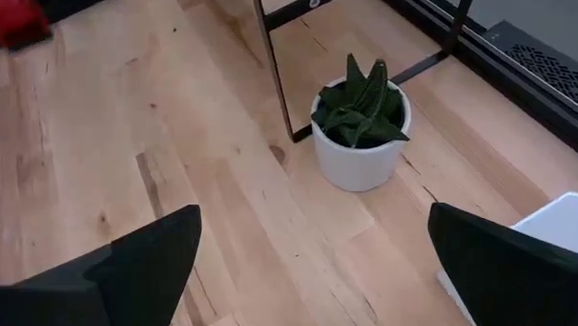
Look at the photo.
Input: Work out how far the white potted plant seen at <361, 132> is from the camera's viewpoint. Give it in cm. No need to be exact. Digits only.
Output: 22
Input: Which is closer to the camera if you compare the spot at <449, 290> and the spot at <422, 109>?
Output: spot at <449, 290>
Input: Who is nearer to the camera, the spot at <346, 22> or the spot at <152, 195>?
Output: spot at <152, 195>
Input: In terms of distance to the camera, which is greater: the spot at <57, 230> or the spot at <406, 301>?
Output: spot at <57, 230>
Input: What's the depth to the spot at <323, 300>, in cm? No need to be exact. Digits only.
Output: 25
Input: How far would I have to move to get from the spot at <406, 301> to the white potted plant seen at <361, 132> in a straight line, in cm? No need to be exact. Digits only.
Output: 13
